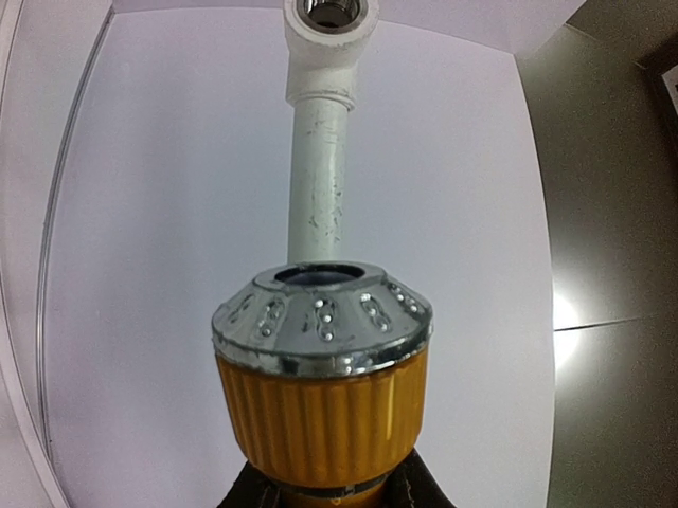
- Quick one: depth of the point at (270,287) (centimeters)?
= 6.3
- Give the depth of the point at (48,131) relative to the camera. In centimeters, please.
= 43.1
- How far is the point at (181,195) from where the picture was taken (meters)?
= 0.544
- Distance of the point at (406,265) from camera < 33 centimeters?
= no
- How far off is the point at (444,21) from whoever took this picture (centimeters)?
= 66.3
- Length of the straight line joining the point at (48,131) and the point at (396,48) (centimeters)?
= 67.0
